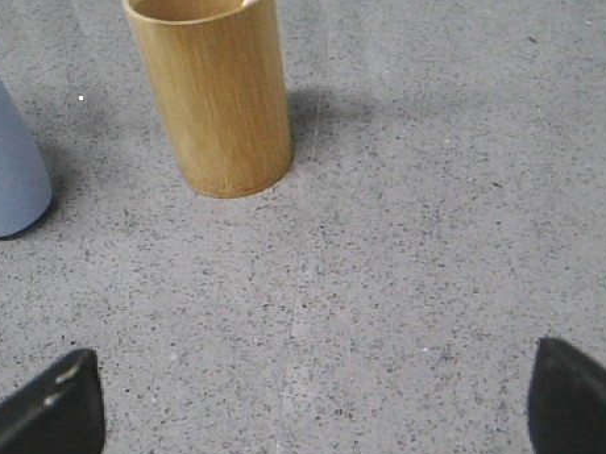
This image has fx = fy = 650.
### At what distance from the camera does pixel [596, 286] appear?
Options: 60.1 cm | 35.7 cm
35.7 cm

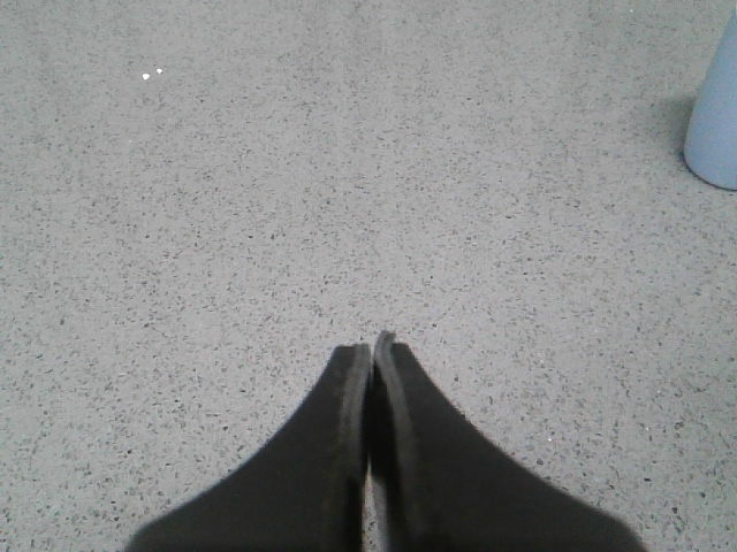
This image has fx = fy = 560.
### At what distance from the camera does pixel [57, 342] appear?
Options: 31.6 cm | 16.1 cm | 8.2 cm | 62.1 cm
31.6 cm

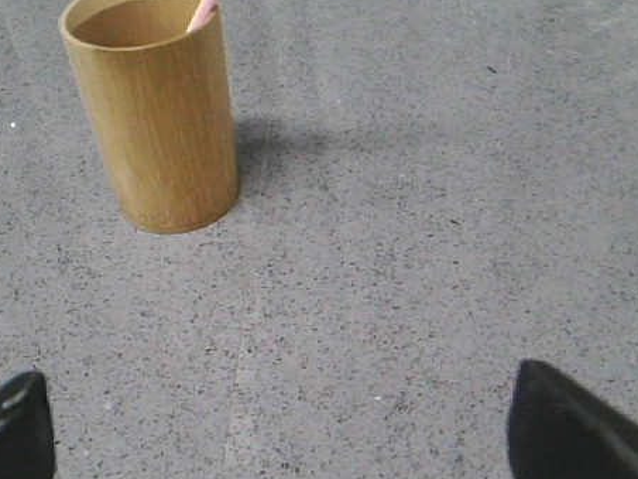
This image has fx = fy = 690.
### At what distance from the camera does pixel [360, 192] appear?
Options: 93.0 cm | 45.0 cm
45.0 cm

